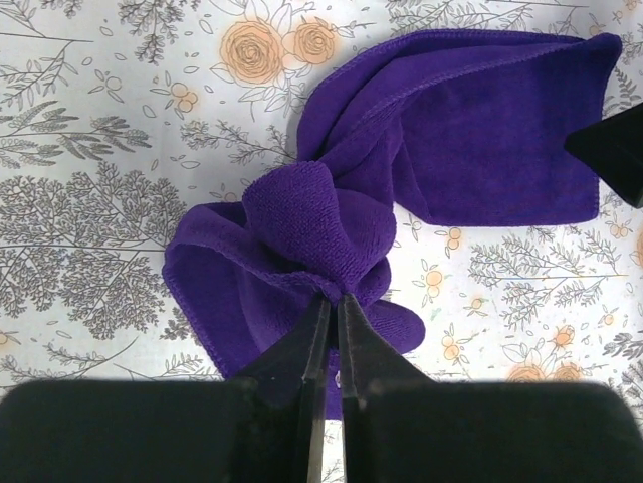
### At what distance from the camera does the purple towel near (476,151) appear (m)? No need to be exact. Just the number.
0.31

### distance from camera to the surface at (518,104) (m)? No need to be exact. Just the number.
0.31

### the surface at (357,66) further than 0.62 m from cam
no

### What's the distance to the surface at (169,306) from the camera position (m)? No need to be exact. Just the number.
0.28

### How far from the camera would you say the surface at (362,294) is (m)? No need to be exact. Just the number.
0.16

